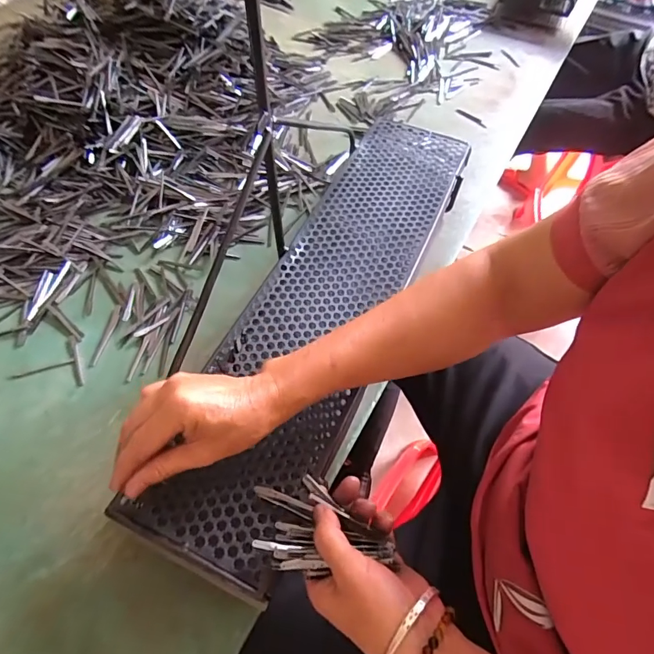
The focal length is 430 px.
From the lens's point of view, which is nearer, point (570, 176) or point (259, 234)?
point (259, 234)

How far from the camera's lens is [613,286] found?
0.27m

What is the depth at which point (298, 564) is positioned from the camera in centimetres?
30.3

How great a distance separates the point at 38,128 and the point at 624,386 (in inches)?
31.75

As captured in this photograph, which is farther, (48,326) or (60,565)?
(48,326)

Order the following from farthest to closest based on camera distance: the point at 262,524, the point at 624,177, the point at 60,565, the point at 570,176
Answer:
the point at 570,176
the point at 60,565
the point at 262,524
the point at 624,177

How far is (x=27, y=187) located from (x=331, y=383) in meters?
0.58

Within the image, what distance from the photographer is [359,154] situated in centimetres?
59.4

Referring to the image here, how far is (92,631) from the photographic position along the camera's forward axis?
1.153 feet

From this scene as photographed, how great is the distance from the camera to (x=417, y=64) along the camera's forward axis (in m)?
0.85

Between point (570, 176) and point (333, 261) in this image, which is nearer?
point (333, 261)

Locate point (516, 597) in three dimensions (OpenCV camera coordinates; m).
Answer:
(0.148, 0.212, 0.336)

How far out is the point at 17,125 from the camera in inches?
25.57

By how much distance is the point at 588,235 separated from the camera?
269mm

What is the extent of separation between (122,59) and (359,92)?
0.40m

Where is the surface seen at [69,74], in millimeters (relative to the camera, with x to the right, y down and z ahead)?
(-391, -385, 652)

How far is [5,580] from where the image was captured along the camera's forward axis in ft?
1.20

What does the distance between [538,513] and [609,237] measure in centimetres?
18.3

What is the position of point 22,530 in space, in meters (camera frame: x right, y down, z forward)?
(-0.277, 0.185, 0.389)

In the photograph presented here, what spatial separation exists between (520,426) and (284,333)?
0.24 metres

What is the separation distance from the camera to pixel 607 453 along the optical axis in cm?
24.7

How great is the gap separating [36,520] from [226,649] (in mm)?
210

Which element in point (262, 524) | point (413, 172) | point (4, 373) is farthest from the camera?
point (413, 172)
